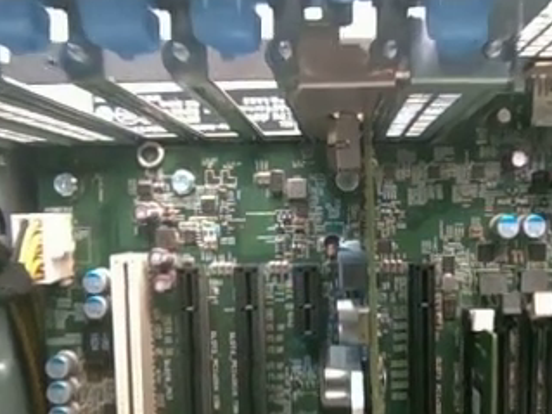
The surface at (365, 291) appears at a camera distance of 19 centimeters.
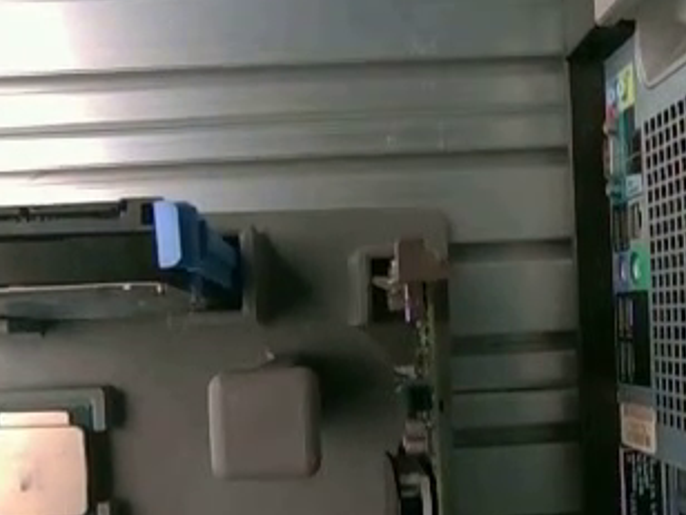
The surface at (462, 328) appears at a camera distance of 38 centimeters.
